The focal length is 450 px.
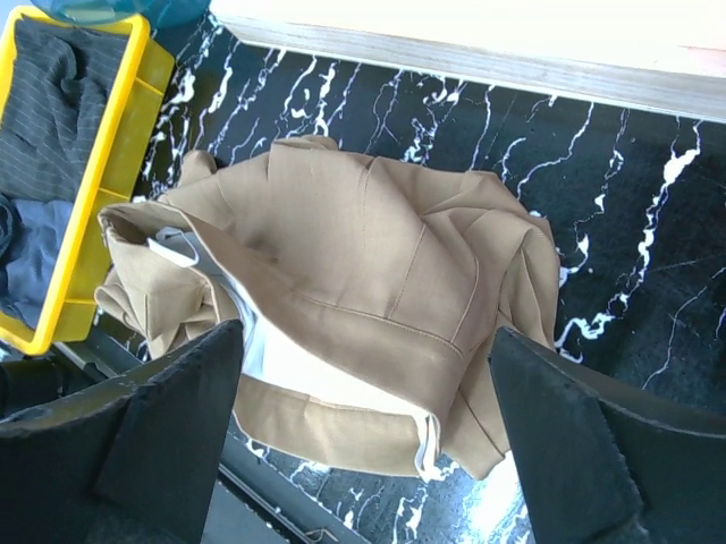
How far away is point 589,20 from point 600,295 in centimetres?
19.1

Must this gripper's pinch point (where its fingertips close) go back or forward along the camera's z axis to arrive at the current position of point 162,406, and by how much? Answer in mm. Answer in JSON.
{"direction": "back", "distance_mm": 57}

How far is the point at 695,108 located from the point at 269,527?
46.1 cm

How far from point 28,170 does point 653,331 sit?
663mm

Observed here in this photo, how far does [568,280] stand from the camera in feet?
1.054

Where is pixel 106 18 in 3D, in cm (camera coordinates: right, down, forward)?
(-27.4, -27.1, 46.1)

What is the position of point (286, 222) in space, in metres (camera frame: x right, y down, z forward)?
(-0.064, -0.043, 0.353)

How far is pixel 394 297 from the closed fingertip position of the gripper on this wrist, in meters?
0.121

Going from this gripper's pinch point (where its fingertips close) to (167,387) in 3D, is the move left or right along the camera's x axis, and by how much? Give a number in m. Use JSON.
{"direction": "left", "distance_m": 0.041}

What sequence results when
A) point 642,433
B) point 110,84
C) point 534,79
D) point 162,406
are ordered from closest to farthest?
point 642,433, point 162,406, point 534,79, point 110,84

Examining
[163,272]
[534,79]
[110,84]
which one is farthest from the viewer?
[110,84]

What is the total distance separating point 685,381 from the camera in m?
0.286

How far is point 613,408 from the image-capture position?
78 millimetres

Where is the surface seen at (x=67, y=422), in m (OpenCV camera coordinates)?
(-0.048, 0.023, 0.070)

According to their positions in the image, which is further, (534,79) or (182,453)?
(534,79)

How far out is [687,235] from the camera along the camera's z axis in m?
0.296

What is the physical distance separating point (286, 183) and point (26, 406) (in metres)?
0.384

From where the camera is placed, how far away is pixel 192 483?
0.107 metres

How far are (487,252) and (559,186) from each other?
0.082 meters

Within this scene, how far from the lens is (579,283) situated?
31.8 cm

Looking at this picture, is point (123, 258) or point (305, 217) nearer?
point (123, 258)

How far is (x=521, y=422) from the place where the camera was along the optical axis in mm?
119

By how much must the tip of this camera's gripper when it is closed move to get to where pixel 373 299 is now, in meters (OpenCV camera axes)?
(0.006, -0.005, 0.126)

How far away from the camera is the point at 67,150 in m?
0.465

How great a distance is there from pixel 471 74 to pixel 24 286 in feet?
1.844

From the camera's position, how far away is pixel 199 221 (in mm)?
292

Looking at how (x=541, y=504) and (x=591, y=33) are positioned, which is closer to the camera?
(x=541, y=504)
